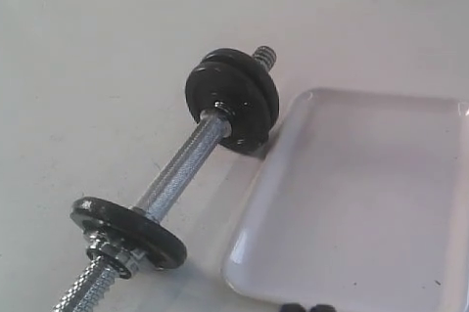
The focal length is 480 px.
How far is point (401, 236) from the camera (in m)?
0.429
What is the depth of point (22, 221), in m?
0.484
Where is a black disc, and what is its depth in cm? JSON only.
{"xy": [92, 214], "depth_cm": 35.9}
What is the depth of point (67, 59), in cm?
68.3
